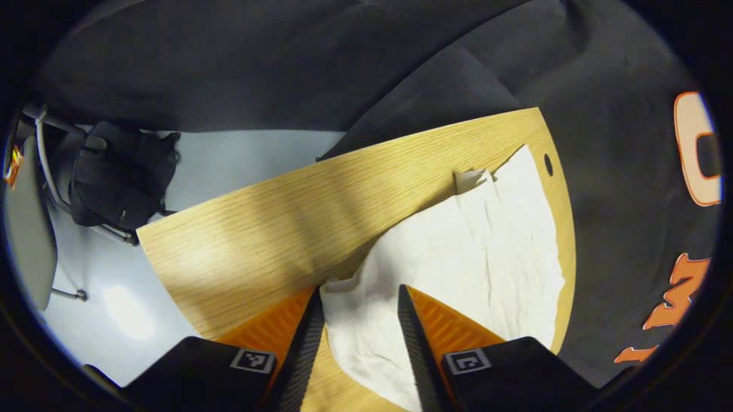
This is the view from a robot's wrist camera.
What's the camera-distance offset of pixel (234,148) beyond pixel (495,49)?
33 centimetres
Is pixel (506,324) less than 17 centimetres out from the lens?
No
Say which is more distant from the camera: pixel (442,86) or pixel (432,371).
Pixel (442,86)
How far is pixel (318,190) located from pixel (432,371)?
13 centimetres
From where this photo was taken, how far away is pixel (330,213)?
15 centimetres
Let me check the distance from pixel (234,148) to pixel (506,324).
84 centimetres
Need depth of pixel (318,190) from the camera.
15 centimetres
